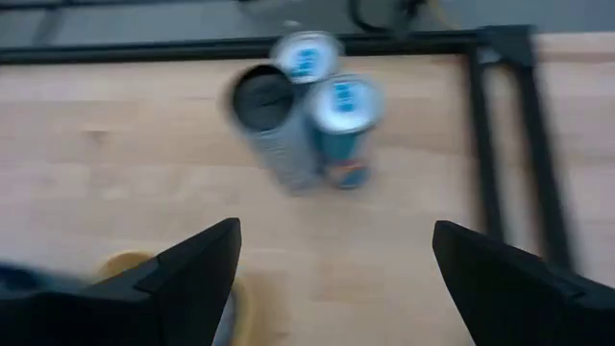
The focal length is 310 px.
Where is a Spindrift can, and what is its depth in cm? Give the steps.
Position in the image: (267, 115)
Edges: (249, 141), (304, 117)
Apparent size = √((304 − 249)² + (141 − 117)²) = 60 px
Actual size ≈ 4.4 cm
Depth = focal length × actual size ÷ apparent size = 310 × 4.4 ÷ 60 = 22.7 cm
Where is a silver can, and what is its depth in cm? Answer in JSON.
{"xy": [306, 53], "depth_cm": 25.3}
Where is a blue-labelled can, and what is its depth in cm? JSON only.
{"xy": [344, 99], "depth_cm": 23.6}
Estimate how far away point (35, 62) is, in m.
0.477
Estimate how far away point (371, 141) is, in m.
0.363
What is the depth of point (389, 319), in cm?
29.8
